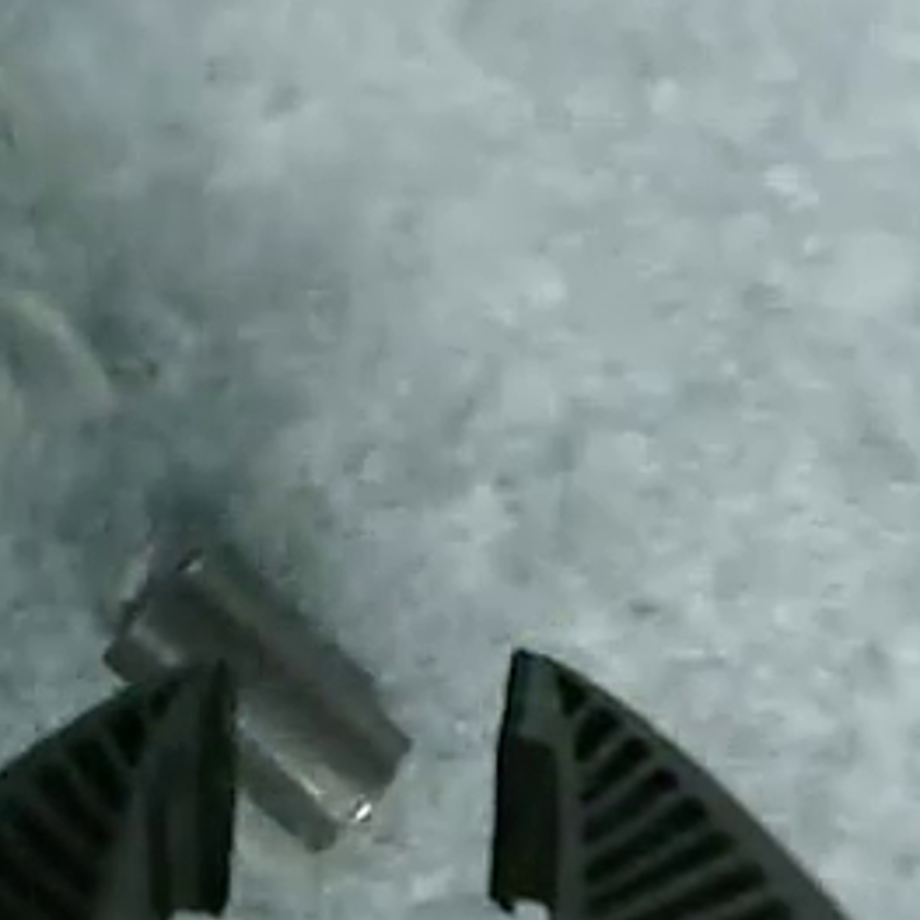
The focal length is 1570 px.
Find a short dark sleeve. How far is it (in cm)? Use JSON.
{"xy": [264, 690], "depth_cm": 17.5}
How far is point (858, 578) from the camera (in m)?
0.216
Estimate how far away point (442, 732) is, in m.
0.193
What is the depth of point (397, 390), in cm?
20.6
